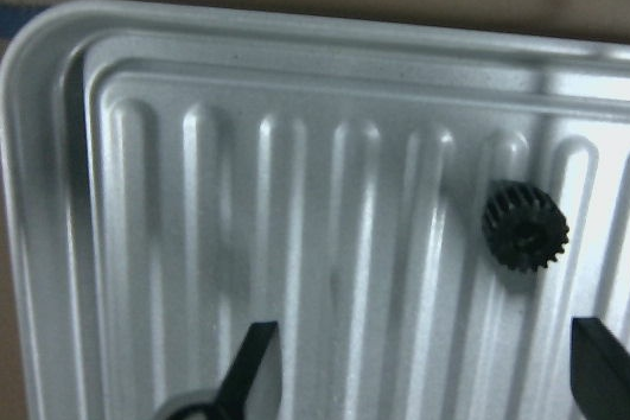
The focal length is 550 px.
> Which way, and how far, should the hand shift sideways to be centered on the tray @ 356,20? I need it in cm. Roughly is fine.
2 centimeters left.
